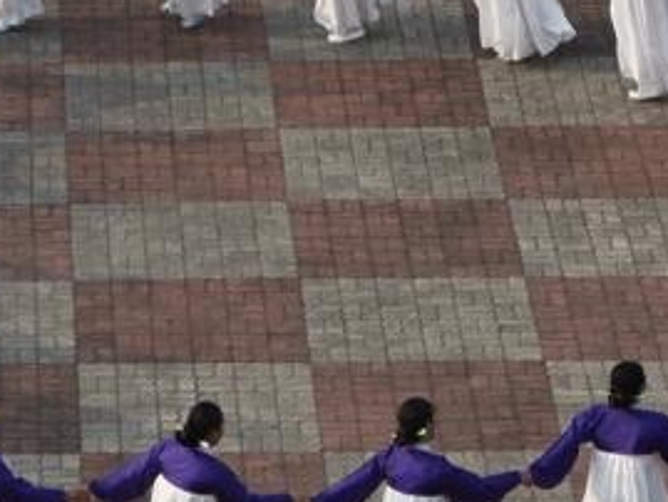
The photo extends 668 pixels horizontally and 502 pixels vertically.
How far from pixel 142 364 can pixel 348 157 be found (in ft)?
9.68

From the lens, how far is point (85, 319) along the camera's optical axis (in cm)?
2254

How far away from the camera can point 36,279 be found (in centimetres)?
2293

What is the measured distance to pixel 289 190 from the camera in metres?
24.0

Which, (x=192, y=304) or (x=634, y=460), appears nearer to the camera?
(x=634, y=460)

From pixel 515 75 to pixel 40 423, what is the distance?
18.2 ft

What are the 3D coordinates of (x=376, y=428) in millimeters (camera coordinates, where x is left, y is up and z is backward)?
(-264, -1112, -21642)

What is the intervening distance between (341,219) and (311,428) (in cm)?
245

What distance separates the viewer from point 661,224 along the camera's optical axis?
23.8 metres

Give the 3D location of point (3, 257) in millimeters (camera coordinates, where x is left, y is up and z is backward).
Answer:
(2224, -42, -23166)

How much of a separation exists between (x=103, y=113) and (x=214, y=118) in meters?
0.81

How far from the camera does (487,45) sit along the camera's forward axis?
1011 inches

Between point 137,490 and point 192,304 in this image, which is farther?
point 192,304

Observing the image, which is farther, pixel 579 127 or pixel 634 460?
pixel 579 127

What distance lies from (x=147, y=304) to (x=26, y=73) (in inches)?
126

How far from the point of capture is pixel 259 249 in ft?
76.5

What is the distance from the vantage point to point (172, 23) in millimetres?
25871

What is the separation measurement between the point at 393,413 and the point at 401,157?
3.12 metres

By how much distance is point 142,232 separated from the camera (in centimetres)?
2348

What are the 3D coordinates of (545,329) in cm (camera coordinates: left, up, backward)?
(-138, -51, -2264)

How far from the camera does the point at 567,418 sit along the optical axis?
21.8m
